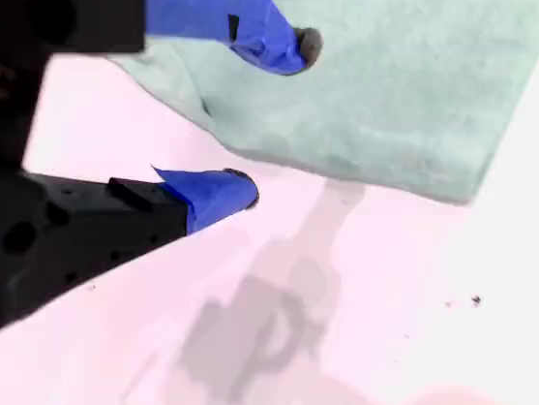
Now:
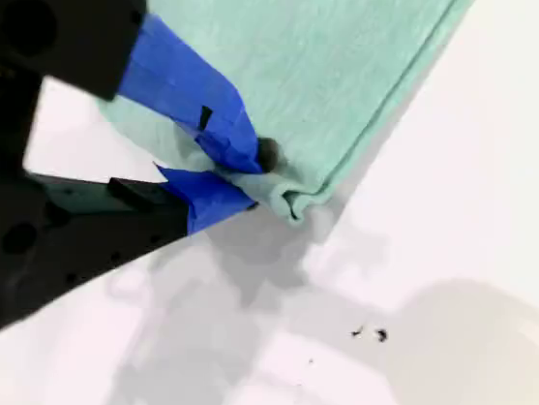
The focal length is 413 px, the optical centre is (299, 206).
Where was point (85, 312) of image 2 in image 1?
[177, 342]
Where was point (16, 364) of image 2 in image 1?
out of view
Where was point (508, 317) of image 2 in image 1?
out of view
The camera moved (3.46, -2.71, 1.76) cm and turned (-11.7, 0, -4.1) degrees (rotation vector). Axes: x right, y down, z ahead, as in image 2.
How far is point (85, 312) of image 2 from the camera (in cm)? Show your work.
Match in image 1: (177, 342)
Lens distortion: too large to triangulate
Depth ≈ 18.7 cm
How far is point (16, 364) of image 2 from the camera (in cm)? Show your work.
Match in image 1: out of view, so can't triangulate
Depth ≈ 20.4 cm
